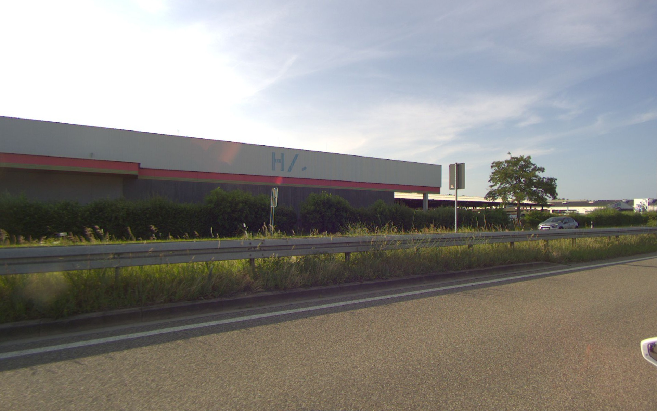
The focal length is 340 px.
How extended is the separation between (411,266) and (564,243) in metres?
7.62

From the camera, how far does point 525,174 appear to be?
4655 cm

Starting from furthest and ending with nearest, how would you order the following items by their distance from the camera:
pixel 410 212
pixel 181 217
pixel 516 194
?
pixel 516 194 → pixel 410 212 → pixel 181 217

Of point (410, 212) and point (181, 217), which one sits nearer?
point (181, 217)

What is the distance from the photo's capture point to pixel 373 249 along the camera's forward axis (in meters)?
7.08

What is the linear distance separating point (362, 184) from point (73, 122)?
32212 millimetres

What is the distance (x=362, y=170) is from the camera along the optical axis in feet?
152

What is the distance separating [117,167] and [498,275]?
30592mm

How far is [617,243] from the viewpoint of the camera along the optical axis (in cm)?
1252

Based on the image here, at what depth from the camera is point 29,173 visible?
28.8 m

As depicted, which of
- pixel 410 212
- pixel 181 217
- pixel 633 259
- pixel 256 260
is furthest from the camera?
pixel 410 212

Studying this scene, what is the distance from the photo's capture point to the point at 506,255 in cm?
877

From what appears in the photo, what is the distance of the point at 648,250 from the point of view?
13.0m

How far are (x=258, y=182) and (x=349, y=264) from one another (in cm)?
3383

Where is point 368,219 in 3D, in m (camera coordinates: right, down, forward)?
(3.82, 1.13, 34.71)

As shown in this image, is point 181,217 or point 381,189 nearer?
point 181,217

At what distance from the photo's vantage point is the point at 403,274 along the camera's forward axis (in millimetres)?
6743

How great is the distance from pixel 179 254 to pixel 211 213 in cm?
2299

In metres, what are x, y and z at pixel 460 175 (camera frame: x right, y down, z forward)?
(4.62, -1.10, 11.99)

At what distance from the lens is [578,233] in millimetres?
11677

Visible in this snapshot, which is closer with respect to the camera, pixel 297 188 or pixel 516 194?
pixel 297 188

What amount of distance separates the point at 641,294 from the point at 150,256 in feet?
27.8

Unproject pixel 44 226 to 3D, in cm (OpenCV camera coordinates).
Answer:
(-1850, 118, 2177)
